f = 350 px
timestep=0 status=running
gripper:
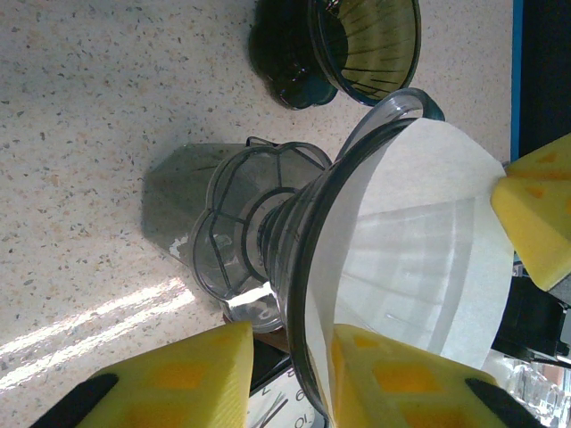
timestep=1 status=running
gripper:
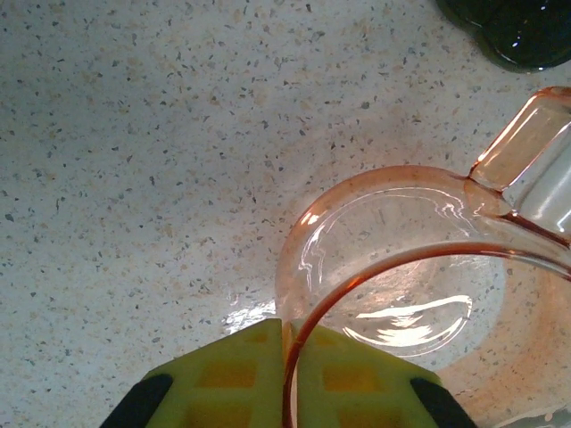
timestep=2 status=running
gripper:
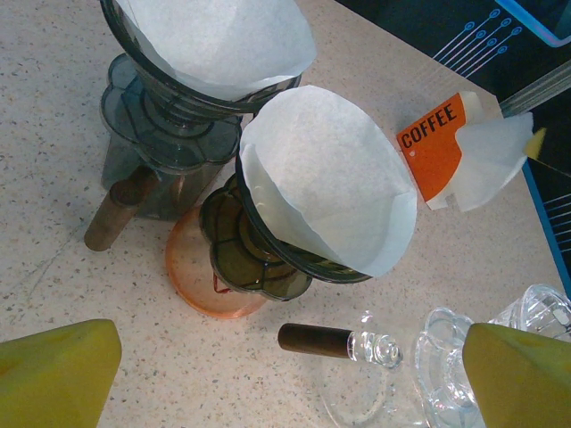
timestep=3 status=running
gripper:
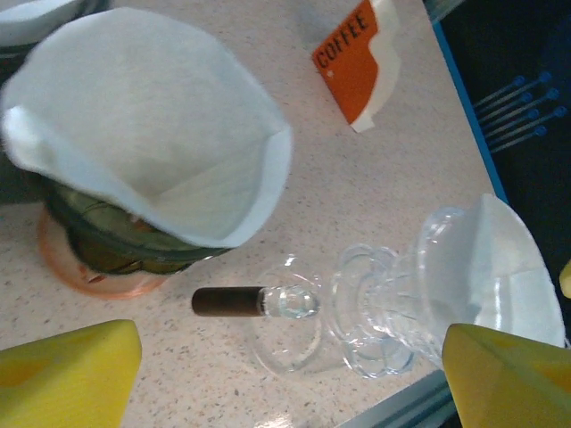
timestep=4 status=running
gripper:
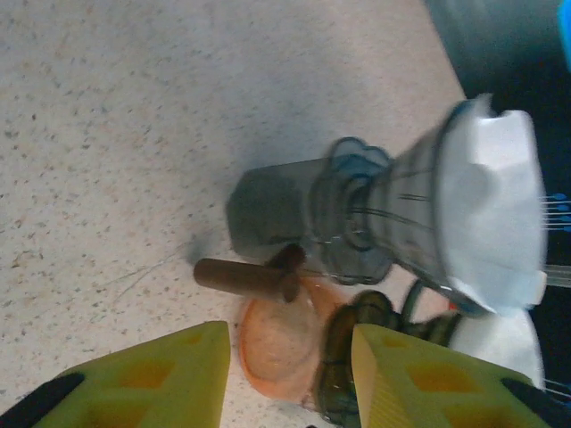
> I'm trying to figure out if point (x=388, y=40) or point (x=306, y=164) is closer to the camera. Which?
point (x=306, y=164)
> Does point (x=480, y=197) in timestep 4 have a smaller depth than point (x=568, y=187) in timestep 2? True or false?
true
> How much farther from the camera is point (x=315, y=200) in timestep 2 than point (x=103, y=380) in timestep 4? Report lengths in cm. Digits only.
17.0
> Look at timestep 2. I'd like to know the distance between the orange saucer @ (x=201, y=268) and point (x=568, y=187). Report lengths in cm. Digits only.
80.6
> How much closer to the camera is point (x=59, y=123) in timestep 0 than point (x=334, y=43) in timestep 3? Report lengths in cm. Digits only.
25.7
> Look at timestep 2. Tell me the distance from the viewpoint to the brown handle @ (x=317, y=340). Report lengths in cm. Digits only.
26.1
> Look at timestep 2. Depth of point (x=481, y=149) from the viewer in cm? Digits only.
44.3
